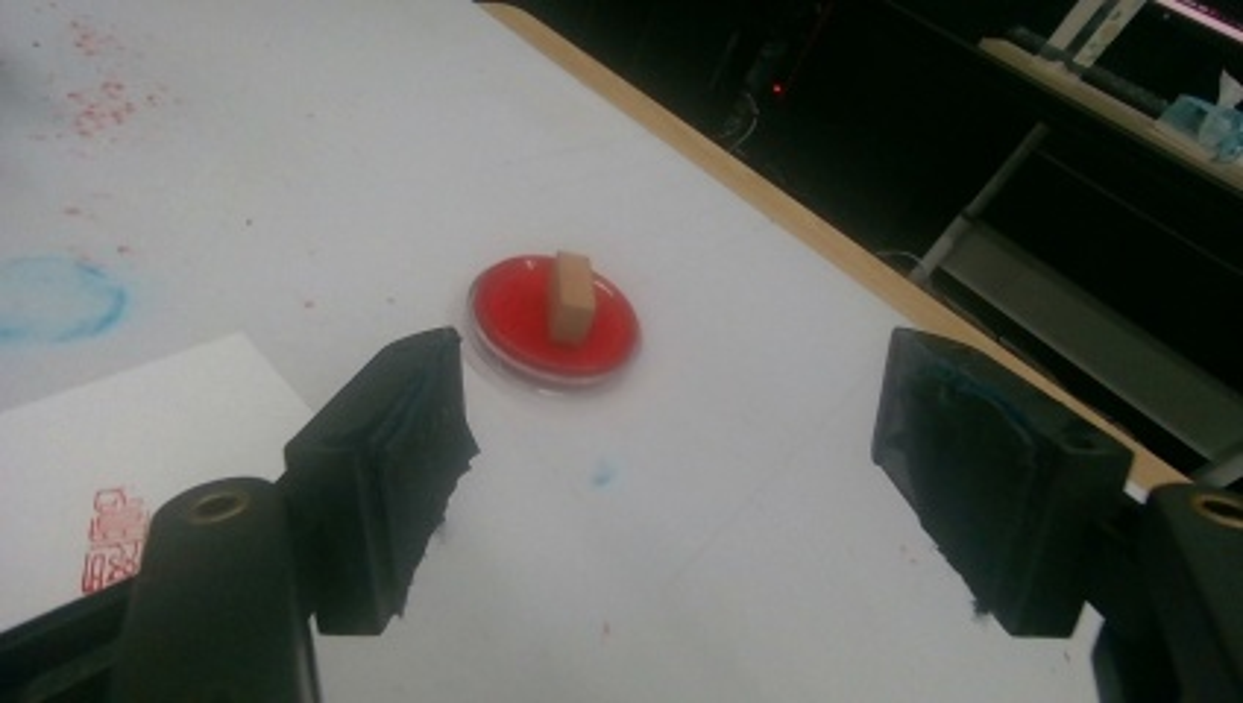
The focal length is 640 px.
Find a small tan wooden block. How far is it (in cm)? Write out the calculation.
Pixel: (573, 288)
Endpoints: (571, 253), (571, 344)
Span in pixels = 344 - 253 = 91 px
Actual span ≈ 4.0 cm
Depth = focal length · actual span / span in pixels = 640 · 4.0 / 91 = 28.1 cm
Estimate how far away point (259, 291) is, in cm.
25.6
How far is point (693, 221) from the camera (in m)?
0.416
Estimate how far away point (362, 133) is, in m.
0.361
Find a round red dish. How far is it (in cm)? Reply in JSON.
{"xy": [511, 285], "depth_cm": 29.0}
